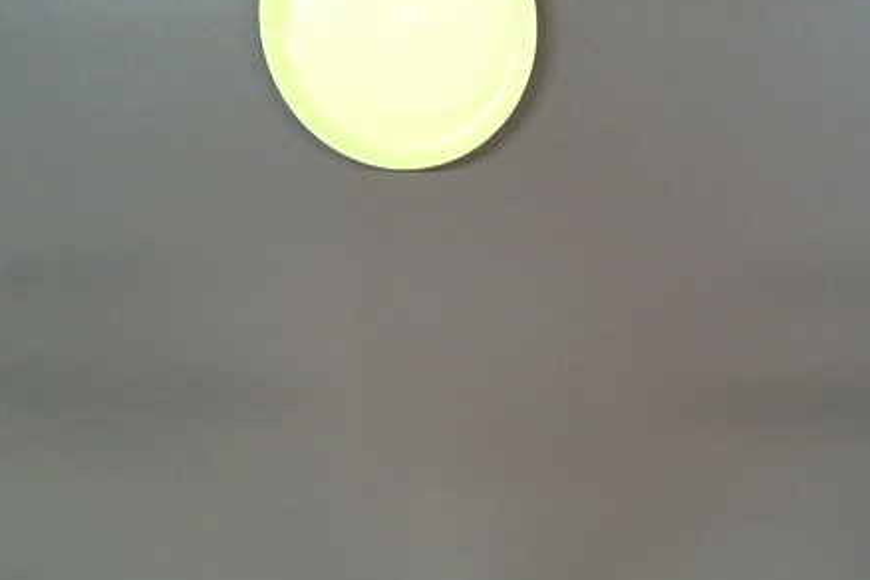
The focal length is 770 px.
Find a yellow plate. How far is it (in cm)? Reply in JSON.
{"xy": [398, 2], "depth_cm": 51.2}
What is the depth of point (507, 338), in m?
0.593
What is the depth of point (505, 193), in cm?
55.7
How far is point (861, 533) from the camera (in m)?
0.640
